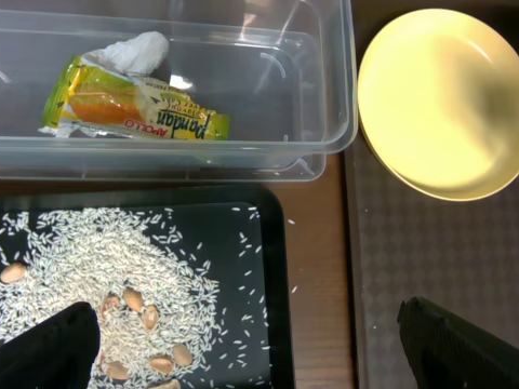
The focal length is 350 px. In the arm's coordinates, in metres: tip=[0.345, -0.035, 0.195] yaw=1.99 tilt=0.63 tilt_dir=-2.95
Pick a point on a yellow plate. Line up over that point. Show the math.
Yellow plate: pixel (449, 101)
Going straight down, the gripper lands at: (204, 271)
Offset right in the picture: about 0.235 m
Offset up in the picture: about 0.167 m
Picture right, in the arm's axes = (cos(yaw), sin(yaw)) = (cos(1.99), sin(1.99)) = (-0.407, 0.913)
Picture up, in the arm's axes = (-sin(yaw), cos(yaw)) = (-0.913, -0.407)
Move = offset right * picture right + offset up * picture up = 0.235 * (-0.407, 0.913) + 0.167 * (-0.913, -0.407) = (-0.248, 0.147) m
New position = tip + move = (0.345, -0.035) + (-0.248, 0.147) = (0.097, 0.112) m
Distance to move = sqrt((-0.248)^2 + 0.147^2) = 0.288 m
Lined up before moving (within 0.02 m)? 0.288 >= 0.02, so no
